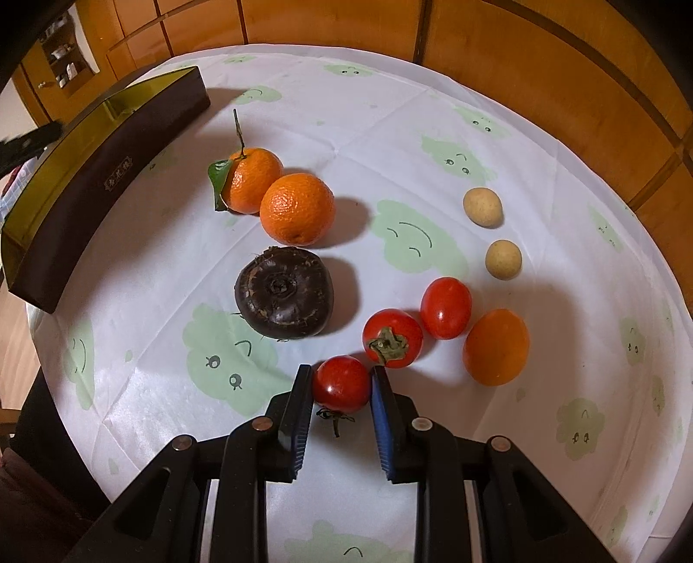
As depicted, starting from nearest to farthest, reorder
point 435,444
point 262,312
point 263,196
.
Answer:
1. point 435,444
2. point 262,312
3. point 263,196

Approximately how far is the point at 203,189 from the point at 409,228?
14.5 centimetres

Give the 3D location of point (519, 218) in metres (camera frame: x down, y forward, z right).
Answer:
(-0.065, 0.163, 0.137)

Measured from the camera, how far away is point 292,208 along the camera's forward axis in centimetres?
12.0

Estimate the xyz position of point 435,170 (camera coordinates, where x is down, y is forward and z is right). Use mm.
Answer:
(-99, 174, 72)

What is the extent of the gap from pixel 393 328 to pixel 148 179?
8.98 inches

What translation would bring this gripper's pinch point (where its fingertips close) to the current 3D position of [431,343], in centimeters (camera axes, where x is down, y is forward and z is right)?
(-1.5, 0.2, 4.6)

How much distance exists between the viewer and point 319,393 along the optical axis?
108mm

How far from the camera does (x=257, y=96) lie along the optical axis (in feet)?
0.679

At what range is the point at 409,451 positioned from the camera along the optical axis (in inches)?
2.73

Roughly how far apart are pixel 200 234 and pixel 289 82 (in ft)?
0.708

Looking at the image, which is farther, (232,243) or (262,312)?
(232,243)

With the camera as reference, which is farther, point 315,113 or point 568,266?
point 315,113

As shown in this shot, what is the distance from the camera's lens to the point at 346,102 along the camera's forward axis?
0.201 meters

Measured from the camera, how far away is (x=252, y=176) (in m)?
0.128

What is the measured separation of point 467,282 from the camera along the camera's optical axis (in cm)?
14.4

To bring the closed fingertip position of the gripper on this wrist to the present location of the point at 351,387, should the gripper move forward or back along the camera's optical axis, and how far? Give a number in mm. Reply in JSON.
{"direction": "back", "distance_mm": 23}

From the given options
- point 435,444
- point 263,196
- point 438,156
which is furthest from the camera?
point 438,156

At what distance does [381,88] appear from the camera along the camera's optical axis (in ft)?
0.705

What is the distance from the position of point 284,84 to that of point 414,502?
37.3 centimetres

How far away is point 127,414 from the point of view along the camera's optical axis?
108 millimetres

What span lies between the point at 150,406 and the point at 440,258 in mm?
188

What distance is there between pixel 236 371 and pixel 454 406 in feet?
0.366

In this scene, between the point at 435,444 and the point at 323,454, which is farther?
the point at 323,454

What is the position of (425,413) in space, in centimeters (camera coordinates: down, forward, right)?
(5.5, 11.9, 4.2)

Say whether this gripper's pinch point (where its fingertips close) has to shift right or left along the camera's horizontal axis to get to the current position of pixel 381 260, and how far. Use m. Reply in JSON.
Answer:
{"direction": "right", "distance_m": 0.022}

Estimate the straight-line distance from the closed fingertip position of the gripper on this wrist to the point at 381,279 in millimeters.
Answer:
55
